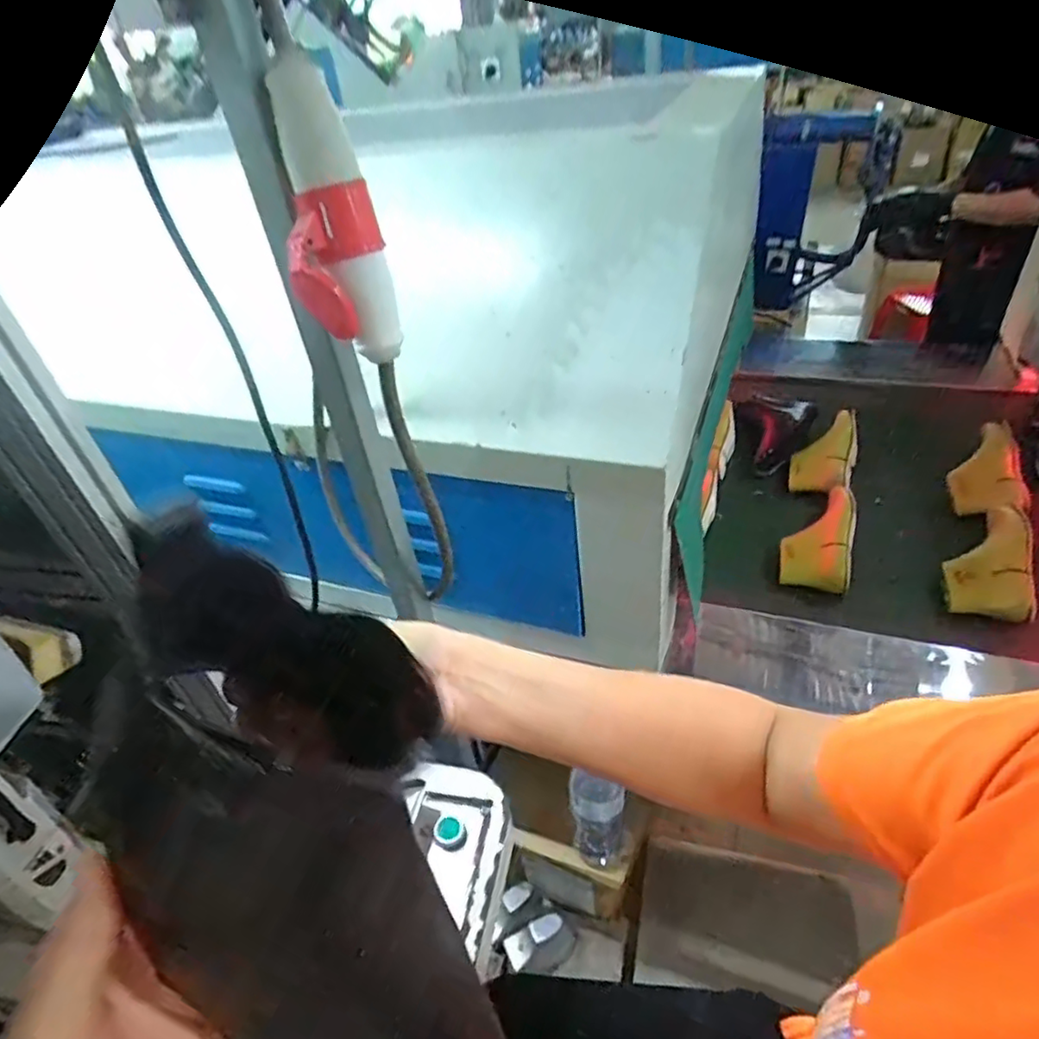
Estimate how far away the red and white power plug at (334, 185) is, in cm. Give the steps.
Opposite edges: (301, 48), (363, 355)
Actual span ≈ 22.2 cm
Apparent span = √((363 - 301)² + (355 - 48)²) = 313 px
Focal length ≈ 620 px
Distance = focal length × actual span / apparent span = 620 × 22.2 / 313 = 44.0 cm
